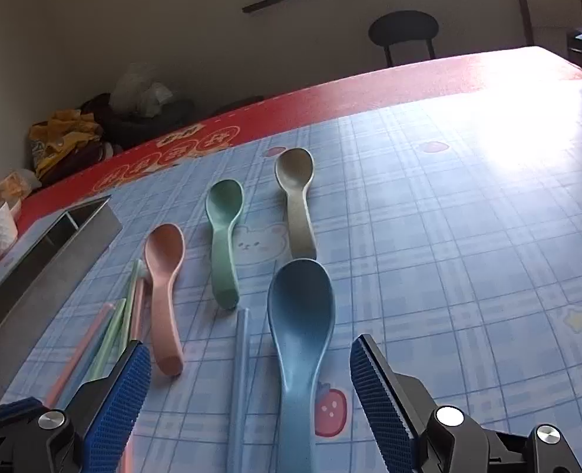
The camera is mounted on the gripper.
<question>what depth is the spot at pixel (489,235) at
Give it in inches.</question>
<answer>8.0 in</answer>
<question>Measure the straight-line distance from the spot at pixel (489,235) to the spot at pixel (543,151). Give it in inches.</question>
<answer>5.1 in</answer>
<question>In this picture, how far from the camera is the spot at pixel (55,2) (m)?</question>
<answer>1.046 m</answer>
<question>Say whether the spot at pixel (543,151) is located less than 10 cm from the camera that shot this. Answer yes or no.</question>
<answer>no</answer>
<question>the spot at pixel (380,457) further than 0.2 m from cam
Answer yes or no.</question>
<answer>no</answer>
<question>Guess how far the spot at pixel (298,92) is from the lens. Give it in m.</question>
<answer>0.598 m</answer>
